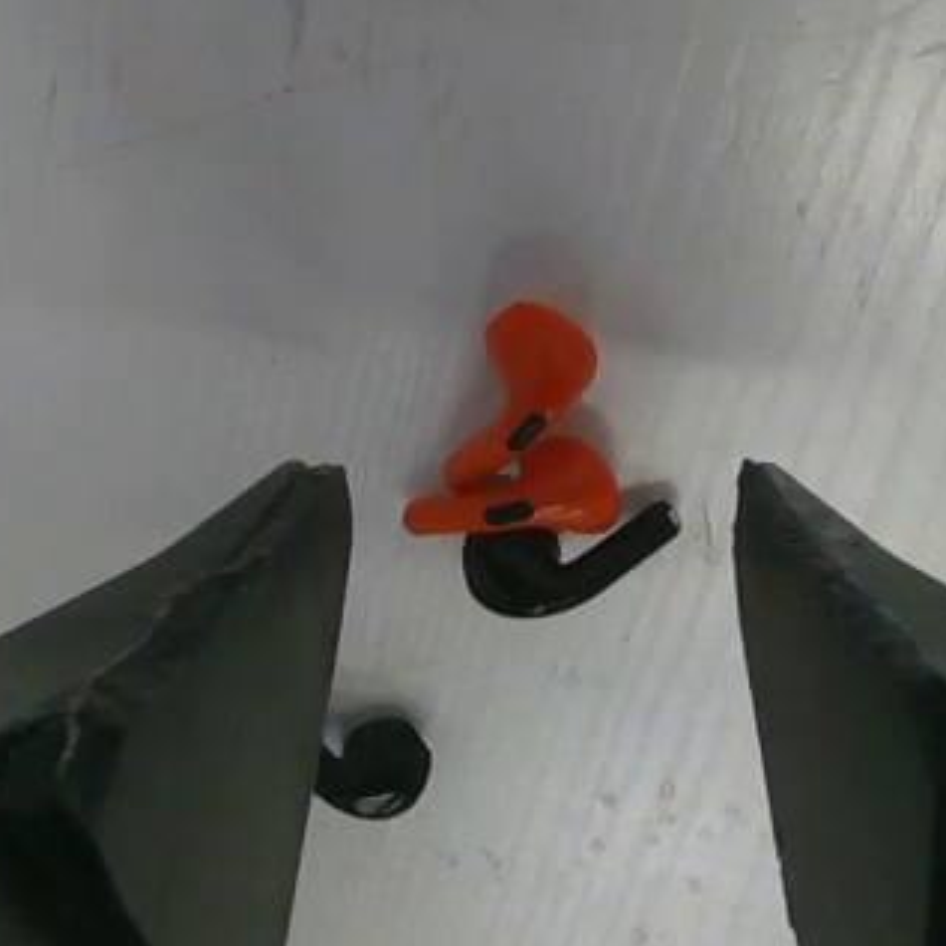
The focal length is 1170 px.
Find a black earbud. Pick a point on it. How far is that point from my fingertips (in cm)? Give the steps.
Where the fingertips would meet: at (536, 485), depth ≈ 14.9 cm
Black earbud: at (377, 777), depth ≈ 19.1 cm
Forward = object depth - fingertip depth = 19.1 - 14.9 = 4.2 cm
Right of the fingertips ≈ -2.6 cm
Down from the fingertips ≈ 5.3 cm
Distance = √(forward² + right² + down²) = √(4.2² + (-2.6)² + 5.3²) = 7.2 cm
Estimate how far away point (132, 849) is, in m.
0.076
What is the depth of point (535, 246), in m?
0.164
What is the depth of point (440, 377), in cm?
17.2
